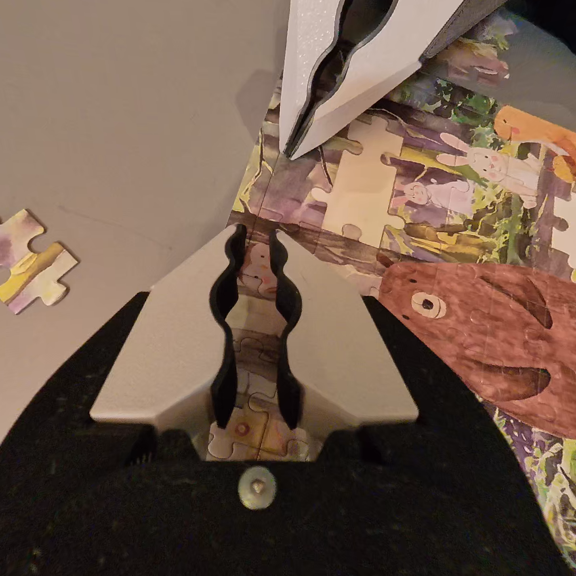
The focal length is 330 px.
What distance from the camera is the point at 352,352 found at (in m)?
0.081

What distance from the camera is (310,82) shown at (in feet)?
0.434

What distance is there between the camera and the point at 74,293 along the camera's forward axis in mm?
132

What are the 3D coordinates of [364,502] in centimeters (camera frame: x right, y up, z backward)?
(1.1, -3.1, -5.2)

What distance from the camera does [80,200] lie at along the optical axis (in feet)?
0.452

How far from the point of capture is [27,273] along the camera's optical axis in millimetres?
128

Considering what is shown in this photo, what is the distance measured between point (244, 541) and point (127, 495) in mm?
19

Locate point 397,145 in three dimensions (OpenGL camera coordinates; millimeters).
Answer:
(59, 80, -179)

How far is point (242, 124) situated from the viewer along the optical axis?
0.161m

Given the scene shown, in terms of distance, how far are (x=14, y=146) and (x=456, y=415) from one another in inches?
7.59

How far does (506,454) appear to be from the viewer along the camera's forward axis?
0.064 metres

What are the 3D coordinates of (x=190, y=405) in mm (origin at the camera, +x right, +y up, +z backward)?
(-20, -23, -67)

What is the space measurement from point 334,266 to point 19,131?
0.524 feet

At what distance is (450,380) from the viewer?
76 millimetres

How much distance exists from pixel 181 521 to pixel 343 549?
0.074 ft

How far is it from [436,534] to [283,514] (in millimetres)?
21

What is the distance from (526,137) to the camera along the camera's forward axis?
0.200 m

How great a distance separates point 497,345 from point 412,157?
106mm
